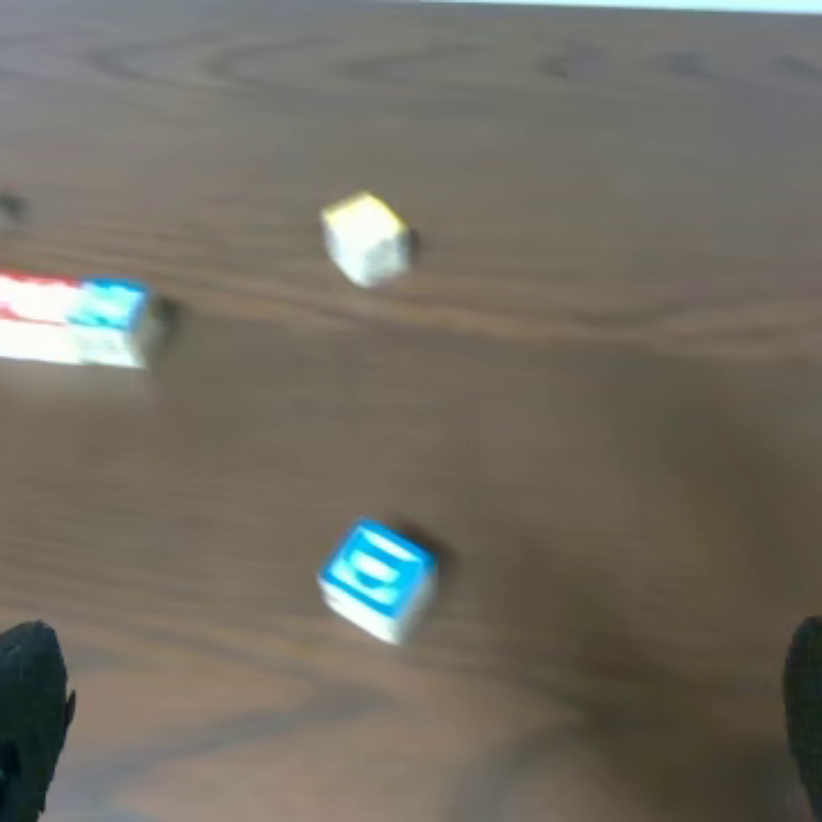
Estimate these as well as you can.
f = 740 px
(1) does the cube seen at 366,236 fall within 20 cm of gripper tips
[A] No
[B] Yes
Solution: [A]
